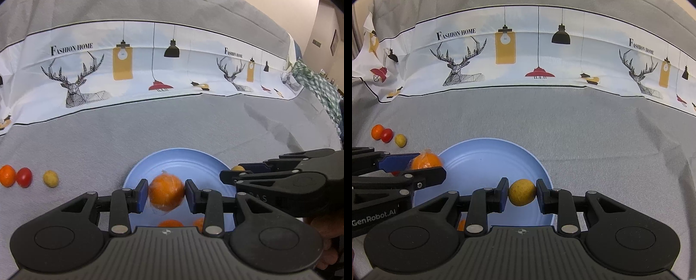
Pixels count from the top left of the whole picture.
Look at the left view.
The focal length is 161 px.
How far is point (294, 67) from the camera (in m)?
0.811
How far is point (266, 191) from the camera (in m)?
0.104
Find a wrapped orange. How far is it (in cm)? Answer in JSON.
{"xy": [166, 195], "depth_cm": 13.6}
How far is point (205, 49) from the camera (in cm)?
51.5
